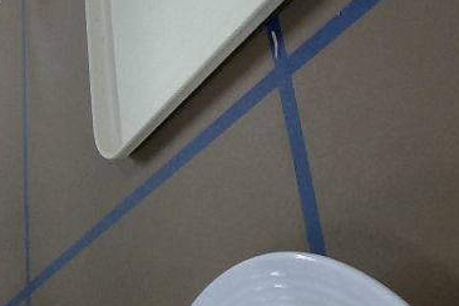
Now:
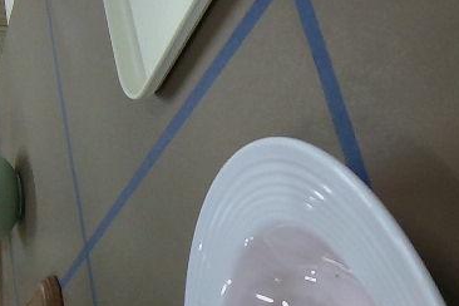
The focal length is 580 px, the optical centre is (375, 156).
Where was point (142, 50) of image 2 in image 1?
[121, 112]
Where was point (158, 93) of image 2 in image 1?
[132, 155]
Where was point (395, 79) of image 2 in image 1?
[369, 204]
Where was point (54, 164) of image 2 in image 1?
[6, 194]
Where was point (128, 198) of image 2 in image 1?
[84, 248]
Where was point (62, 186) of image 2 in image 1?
[11, 218]
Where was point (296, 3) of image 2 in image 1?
[284, 109]
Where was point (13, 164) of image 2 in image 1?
out of view
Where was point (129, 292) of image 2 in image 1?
out of view
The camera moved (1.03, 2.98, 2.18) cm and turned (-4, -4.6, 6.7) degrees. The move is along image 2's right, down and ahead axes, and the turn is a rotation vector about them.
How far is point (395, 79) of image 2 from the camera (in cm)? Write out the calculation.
Same point in image 1: (369, 204)
Lens distortion: small
Corrected for the turn = (369, 204) rotated by (4, 4.6, -6.7) degrees = (419, 161)
Shift in y = 161 - 79 = 82 px
Pixels from centre = 161 - 156 = 5 px
Depth = (focal length * move down - pixels from centre * move ahead) / shift = (580 * 2.98 - 5 * 2.18) / 82 = (1728.4 - 10.9) / 82 = 1717.5 / 82 = 20.9 cm
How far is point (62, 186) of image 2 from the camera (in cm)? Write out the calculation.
Same point in image 1: (11, 218)
Lens distortion: small
Corrected for the turn = (11, 218) rotated by (4, 4.6, -6.7) degrees = (82, 213)
Shift in y = 213 - 186 = 27 px
Pixels from centre = 213 - 156 = 57 px
Depth = (focal length * move down - pixels from centre * move ahead) / shift = (580 * 2.98 - 57 * 2.18) / 27 = (1728.4 - 124.26) / 27 = 1604.14 / 27 = 59.4 cm
